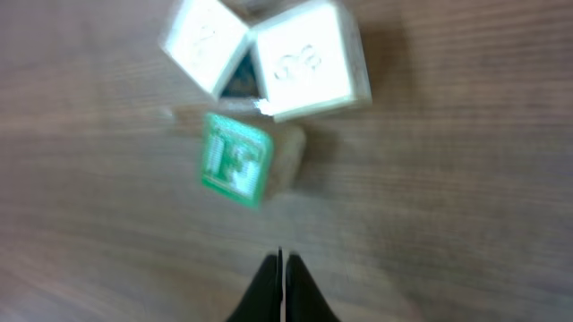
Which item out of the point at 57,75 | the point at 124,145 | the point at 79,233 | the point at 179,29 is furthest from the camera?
the point at 79,233

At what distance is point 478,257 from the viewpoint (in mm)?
102

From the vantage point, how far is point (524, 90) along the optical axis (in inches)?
3.50

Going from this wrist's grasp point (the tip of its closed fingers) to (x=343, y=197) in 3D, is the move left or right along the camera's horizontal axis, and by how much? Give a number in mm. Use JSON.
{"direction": "right", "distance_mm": 25}

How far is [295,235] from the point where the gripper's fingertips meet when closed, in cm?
4.1

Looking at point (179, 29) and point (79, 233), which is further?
point (79, 233)

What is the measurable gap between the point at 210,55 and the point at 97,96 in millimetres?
125

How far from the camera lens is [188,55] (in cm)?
10.9

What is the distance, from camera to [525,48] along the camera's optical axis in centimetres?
8.7

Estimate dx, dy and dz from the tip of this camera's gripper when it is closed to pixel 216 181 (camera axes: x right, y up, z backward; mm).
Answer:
(-26, 27, -17)

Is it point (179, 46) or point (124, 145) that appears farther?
point (124, 145)

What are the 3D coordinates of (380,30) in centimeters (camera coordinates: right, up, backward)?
(3.5, 4.7, -10.4)

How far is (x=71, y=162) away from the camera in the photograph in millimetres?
214

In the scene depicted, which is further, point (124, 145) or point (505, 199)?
point (124, 145)

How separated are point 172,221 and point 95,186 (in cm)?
7.6

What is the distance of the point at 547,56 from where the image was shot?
0.085 meters

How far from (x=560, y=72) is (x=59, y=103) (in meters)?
0.273

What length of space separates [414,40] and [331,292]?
10.9cm

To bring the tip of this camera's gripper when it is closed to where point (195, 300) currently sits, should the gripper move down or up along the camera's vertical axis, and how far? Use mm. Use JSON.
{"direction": "down", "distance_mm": 51}

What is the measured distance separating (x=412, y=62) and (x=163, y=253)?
17.3cm

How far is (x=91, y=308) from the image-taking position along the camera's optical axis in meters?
0.238

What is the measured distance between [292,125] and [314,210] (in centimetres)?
3.9

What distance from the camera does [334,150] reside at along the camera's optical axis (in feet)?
0.394

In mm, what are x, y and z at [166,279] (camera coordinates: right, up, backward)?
(-75, -77, -186)

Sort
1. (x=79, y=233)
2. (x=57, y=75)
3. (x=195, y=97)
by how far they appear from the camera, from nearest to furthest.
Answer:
(x=195, y=97) → (x=57, y=75) → (x=79, y=233)

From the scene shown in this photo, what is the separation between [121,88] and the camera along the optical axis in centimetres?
17.4

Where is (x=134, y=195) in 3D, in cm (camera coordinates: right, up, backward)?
(-9.6, -2.3, -18.6)
